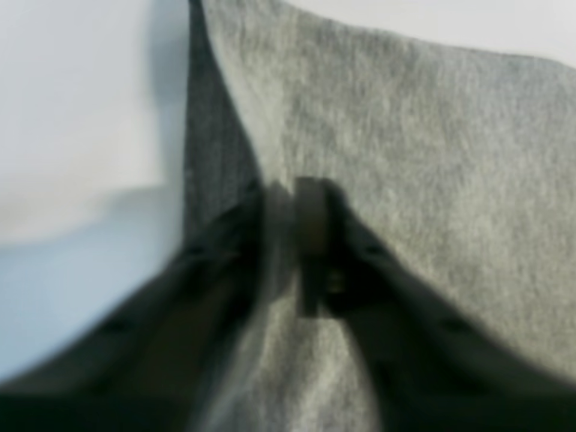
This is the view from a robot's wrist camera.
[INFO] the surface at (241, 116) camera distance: 0.095 m.
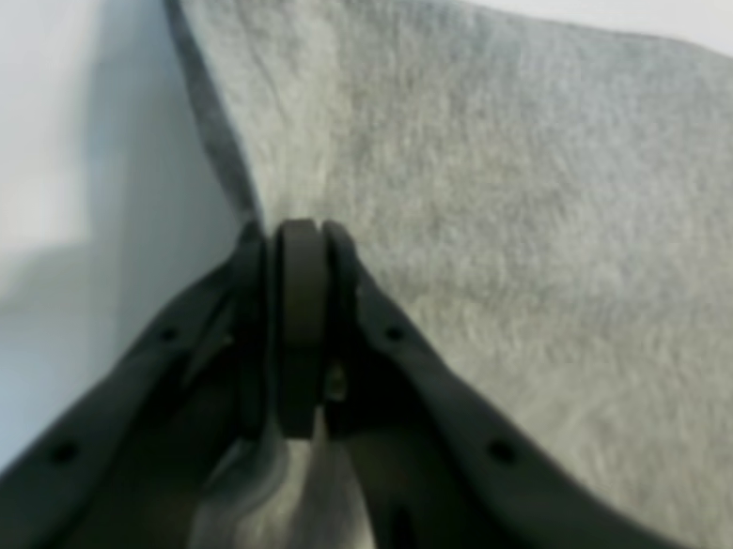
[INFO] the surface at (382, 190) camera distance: 0.112 m.
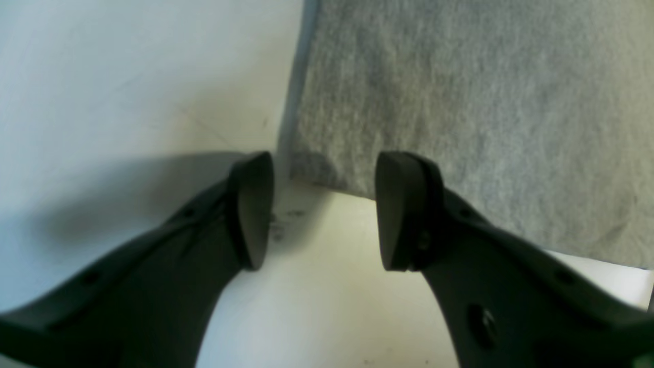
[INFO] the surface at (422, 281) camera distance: 0.148 m.
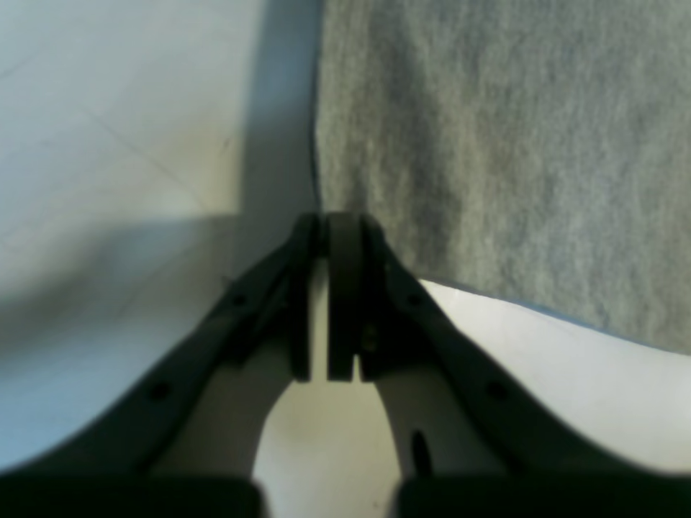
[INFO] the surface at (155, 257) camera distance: 0.102 m.
